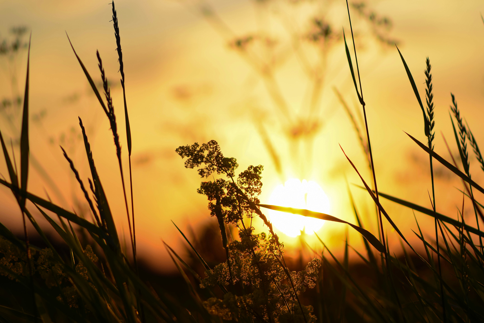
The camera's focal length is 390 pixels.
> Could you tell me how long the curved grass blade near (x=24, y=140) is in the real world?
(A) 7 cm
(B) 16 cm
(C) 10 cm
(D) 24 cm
(B)
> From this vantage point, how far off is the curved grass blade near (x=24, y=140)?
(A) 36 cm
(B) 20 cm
(A)
